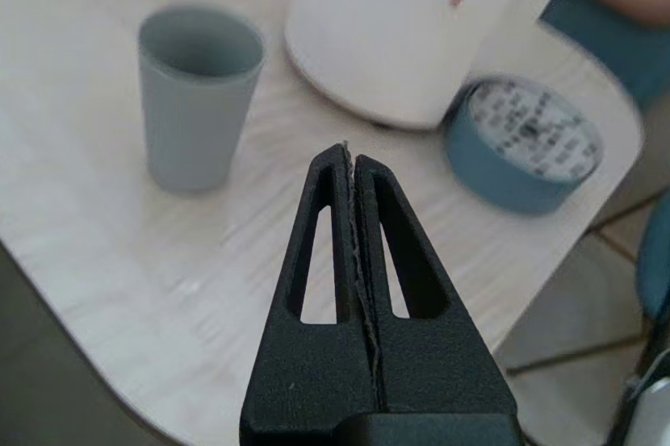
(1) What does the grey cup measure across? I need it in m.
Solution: 0.070
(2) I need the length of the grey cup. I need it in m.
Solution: 0.127
